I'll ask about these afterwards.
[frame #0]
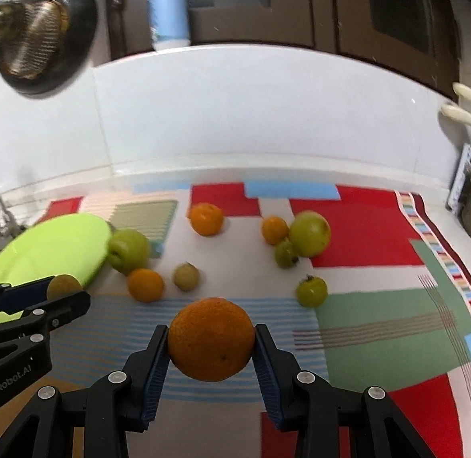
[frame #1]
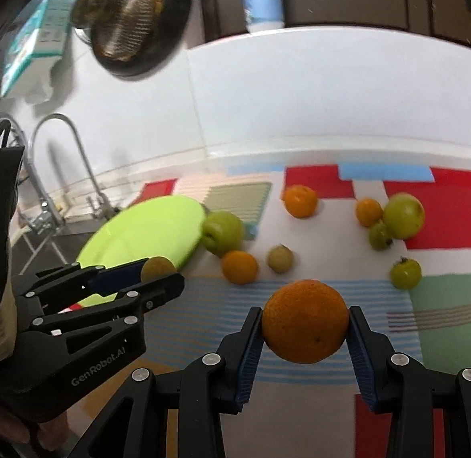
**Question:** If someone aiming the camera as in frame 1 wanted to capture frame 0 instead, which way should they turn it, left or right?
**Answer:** right

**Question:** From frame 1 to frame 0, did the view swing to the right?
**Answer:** yes

